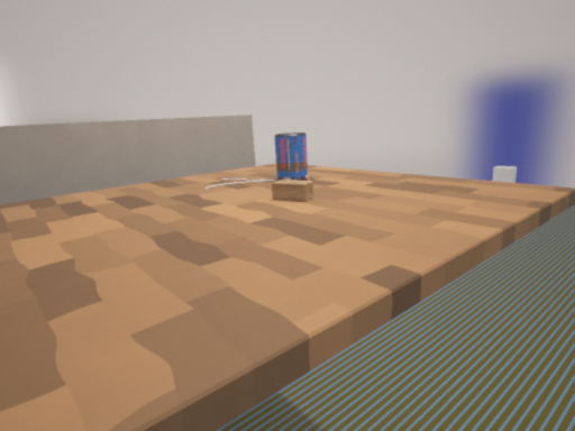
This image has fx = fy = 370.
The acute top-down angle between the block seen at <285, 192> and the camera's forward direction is 59°.
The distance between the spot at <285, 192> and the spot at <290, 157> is 19 centimetres.
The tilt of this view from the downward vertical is 75°.
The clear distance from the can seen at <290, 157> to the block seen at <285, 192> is 14 centimetres.
